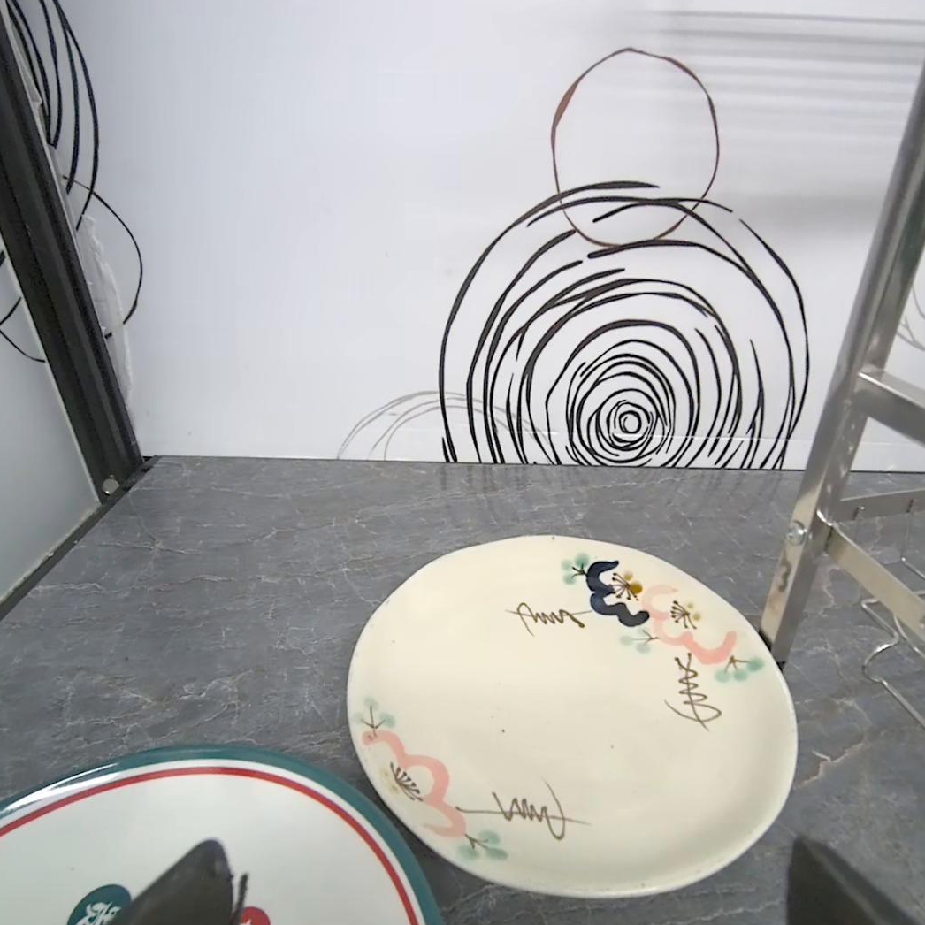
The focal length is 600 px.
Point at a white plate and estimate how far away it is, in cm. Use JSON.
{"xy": [574, 715], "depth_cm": 27.4}
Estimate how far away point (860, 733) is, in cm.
27.8
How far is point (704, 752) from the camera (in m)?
0.256
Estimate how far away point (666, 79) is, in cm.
40.7
